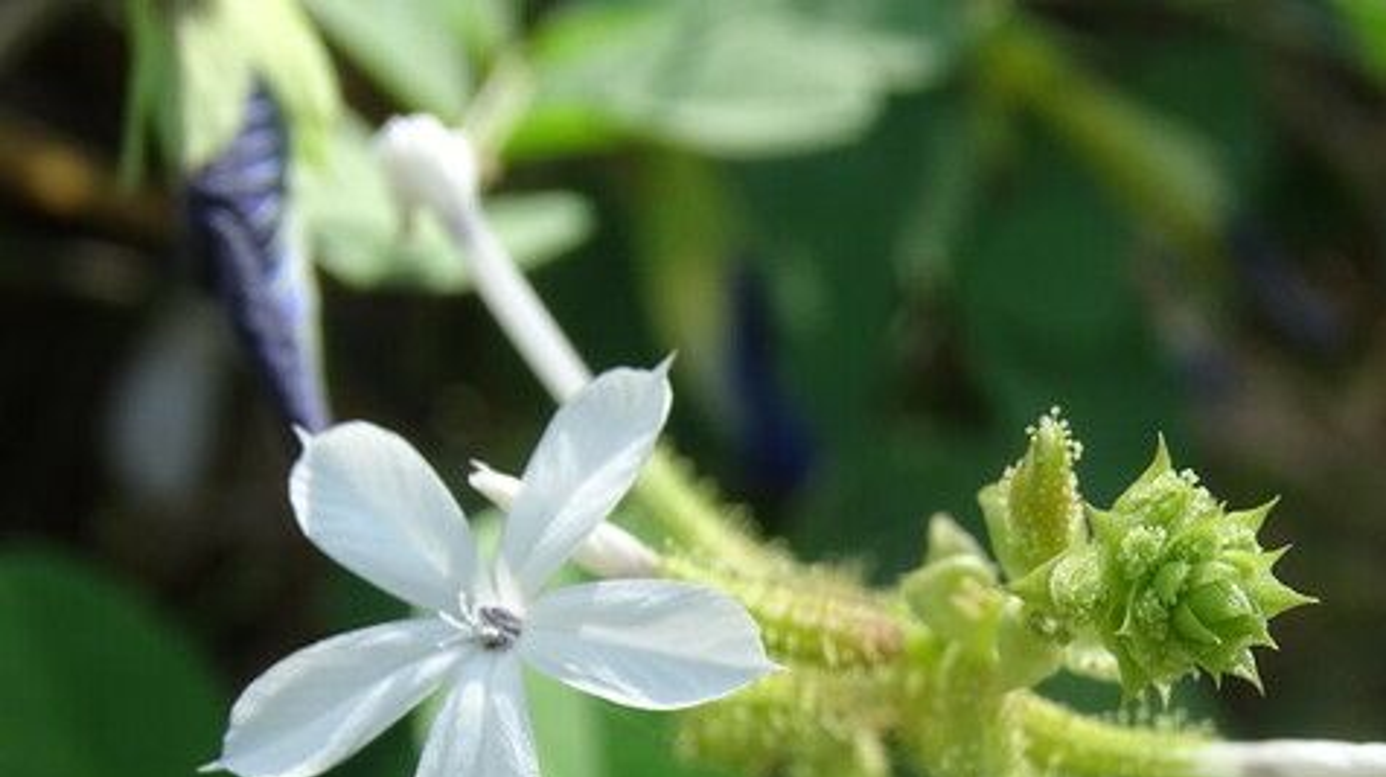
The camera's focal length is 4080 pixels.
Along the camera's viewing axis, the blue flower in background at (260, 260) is 6.6 in out.
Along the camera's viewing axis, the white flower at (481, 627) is 5.7 in out.
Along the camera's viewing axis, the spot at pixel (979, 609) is 6.0 in out.
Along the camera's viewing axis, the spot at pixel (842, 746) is 6.5 in out.
